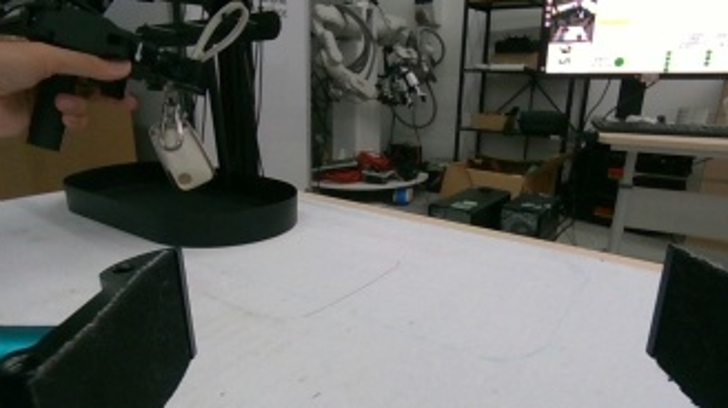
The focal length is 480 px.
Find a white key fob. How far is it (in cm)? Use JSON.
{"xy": [180, 156], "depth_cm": 42.3}
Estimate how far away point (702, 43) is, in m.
1.395
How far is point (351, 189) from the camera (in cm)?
304.5
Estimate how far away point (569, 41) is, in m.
1.553
